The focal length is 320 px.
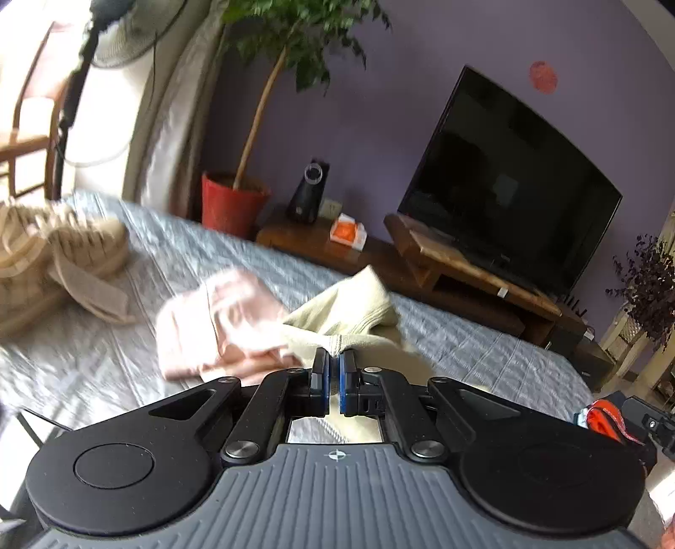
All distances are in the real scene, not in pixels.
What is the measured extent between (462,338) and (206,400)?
541mm

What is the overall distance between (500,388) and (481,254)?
84.8 cm

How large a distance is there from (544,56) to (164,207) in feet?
5.81

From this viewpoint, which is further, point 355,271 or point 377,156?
point 377,156

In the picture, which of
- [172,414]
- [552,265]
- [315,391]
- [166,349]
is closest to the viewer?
[172,414]

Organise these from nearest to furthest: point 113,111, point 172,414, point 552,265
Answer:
point 172,414, point 113,111, point 552,265

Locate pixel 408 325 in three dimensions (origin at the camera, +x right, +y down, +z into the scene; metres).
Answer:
(0.116, 0.071, 0.506)

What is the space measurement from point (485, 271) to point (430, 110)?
693 millimetres

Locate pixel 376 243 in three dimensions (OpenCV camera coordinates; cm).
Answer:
(15.7, -15.6, 124.6)

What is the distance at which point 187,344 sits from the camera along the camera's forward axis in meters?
0.27

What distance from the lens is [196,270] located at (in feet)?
1.35

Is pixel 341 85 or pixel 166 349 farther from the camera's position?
pixel 341 85

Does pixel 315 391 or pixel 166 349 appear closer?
pixel 315 391

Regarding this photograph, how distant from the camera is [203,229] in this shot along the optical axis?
525mm

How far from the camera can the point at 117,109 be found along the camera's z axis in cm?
71.6

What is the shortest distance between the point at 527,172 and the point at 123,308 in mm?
1251

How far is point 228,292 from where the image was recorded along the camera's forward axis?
0.32 metres

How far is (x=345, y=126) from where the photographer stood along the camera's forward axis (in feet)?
3.82

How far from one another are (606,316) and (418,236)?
5.452ft

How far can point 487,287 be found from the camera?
1.04 m

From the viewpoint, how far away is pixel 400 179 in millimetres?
1263

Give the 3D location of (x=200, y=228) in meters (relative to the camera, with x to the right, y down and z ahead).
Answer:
(-0.247, -0.096, 0.524)

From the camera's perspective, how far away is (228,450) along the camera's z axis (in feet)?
0.19
